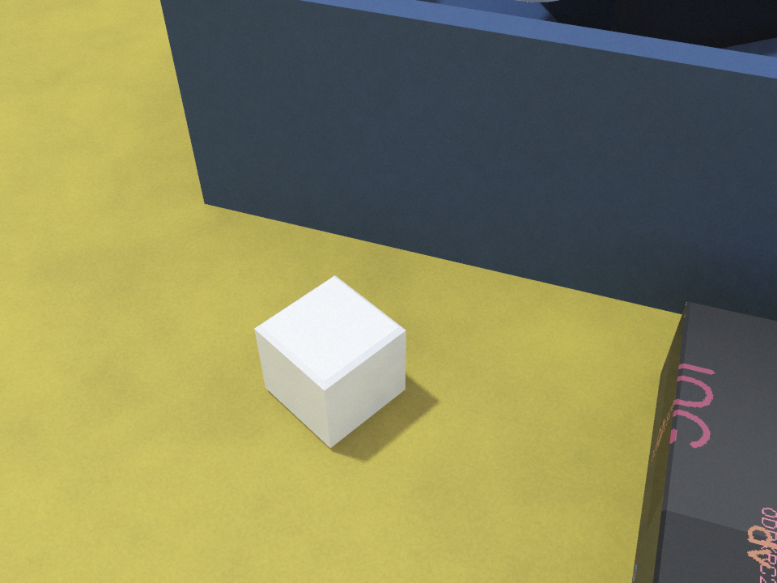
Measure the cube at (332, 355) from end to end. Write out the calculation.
True size ≈ 3.4 cm
Edges: (292, 304), (377, 411)
Apparent size = √((377 - 292)² + (411 - 304)²) = 137 px
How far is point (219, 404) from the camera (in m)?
0.214
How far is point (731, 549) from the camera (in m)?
0.155
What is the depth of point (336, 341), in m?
0.195
